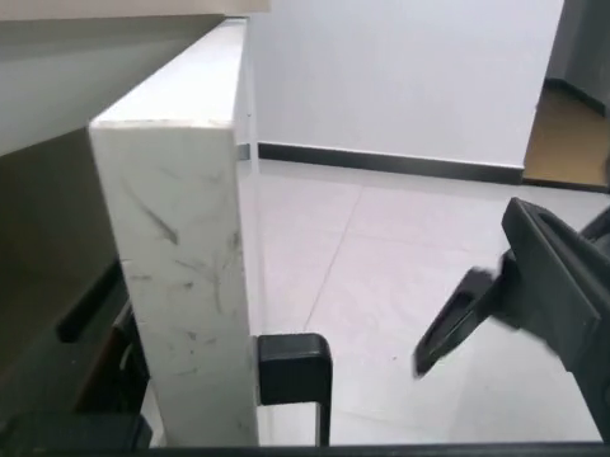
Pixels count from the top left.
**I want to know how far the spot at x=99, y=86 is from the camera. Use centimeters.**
about 27.4cm

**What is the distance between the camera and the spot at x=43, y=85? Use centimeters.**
about 23.0cm

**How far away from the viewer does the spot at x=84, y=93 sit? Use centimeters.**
about 26.2cm

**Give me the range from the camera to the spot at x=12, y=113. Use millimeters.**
about 216mm

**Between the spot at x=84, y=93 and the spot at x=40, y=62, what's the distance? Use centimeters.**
about 4.1cm

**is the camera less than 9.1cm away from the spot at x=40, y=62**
no

